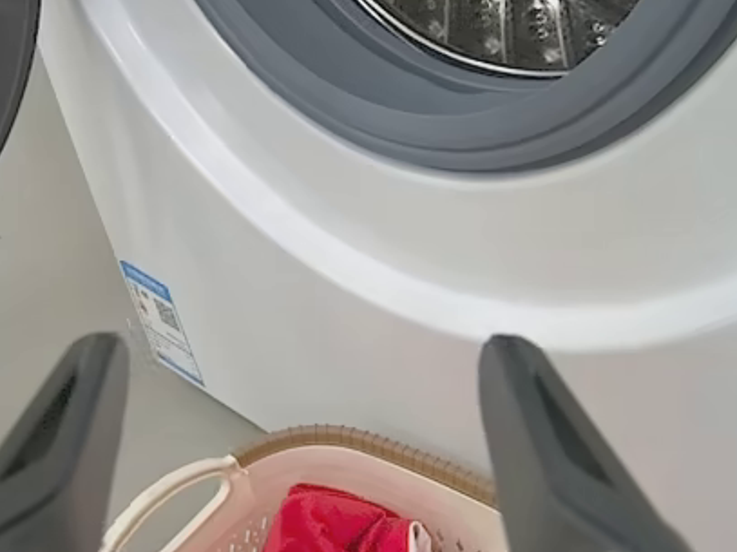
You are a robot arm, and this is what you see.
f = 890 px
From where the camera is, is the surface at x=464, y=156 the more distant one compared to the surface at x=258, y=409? nope
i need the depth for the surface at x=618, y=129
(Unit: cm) 34.5 cm
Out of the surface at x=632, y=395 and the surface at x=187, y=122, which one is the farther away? the surface at x=187, y=122
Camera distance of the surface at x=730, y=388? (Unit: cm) 35.1 cm
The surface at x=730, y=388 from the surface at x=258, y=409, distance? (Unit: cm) 38.9 cm
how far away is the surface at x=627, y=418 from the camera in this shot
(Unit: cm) 39.6 cm
